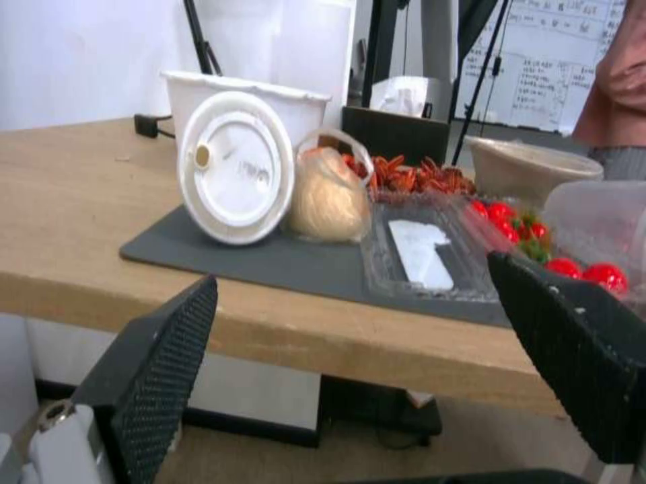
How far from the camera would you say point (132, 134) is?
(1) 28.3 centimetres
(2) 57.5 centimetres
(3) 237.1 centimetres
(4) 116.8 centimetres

(2)

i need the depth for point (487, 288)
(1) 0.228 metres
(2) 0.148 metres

(1)

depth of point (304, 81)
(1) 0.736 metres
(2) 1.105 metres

(1)

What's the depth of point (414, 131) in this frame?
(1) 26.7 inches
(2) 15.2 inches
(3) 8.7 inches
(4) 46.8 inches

(1)

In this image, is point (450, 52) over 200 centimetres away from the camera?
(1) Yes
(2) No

(2)

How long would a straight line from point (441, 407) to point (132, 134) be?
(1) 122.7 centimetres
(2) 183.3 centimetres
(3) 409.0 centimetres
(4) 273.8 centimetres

(1)

